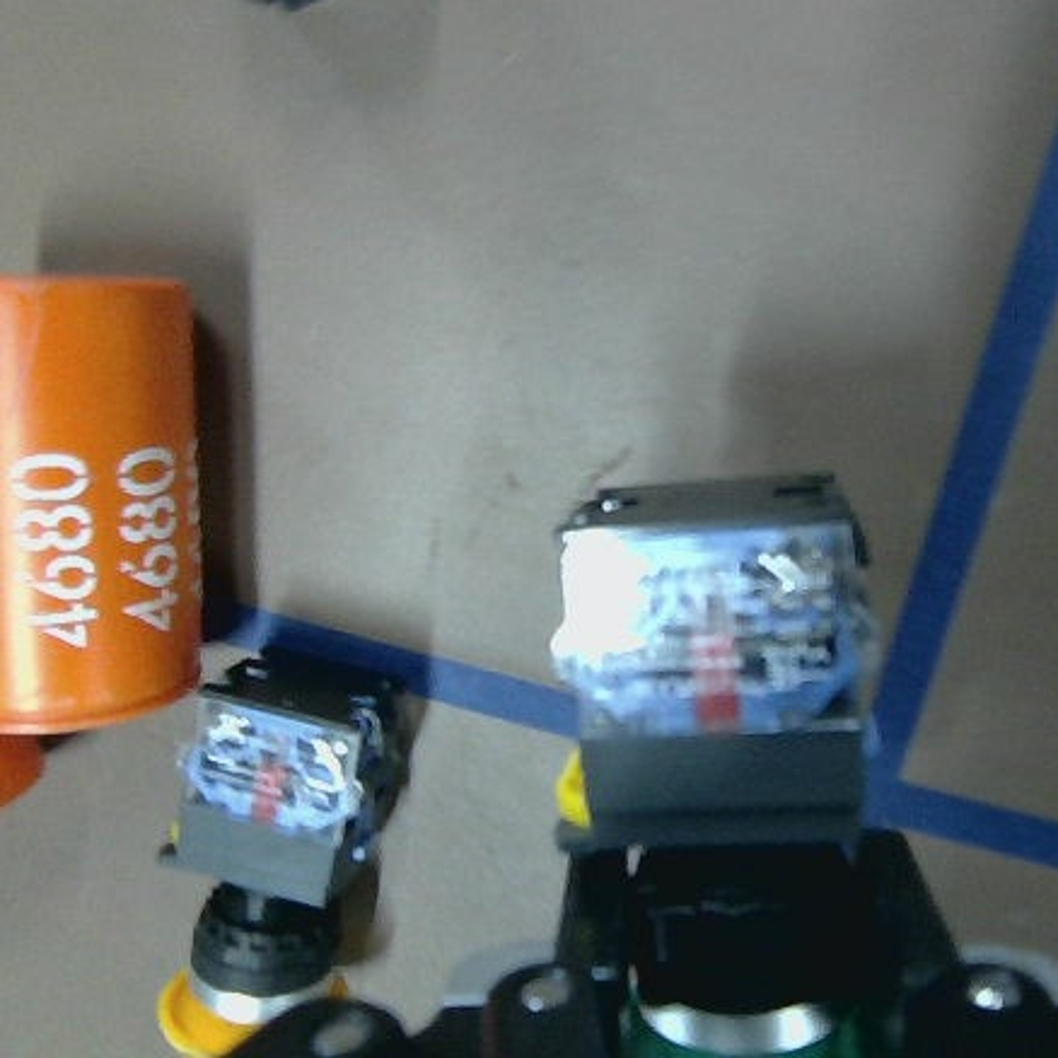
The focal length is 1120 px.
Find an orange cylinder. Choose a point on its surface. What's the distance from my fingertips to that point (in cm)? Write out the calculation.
Where the fingertips would meet: at (749, 883), depth ~ 16.0 cm
Orange cylinder: at (54, 380), depth ~ 19.0 cm
Forward = object depth - fingertip depth = 19.0 - 16.0 = 3.0 cm
Right of the fingertips ~ -11.6 cm
Down from the fingertips ~ -7.5 cm
Distance = sqrt(forward**2 + right**2 + down**2) = sqrt(3.0**2 + (-11.6)**2 + (-7.5)**2) = 14.1 cm
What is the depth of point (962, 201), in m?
0.203
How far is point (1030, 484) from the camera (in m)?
0.212
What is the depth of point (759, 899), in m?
0.128
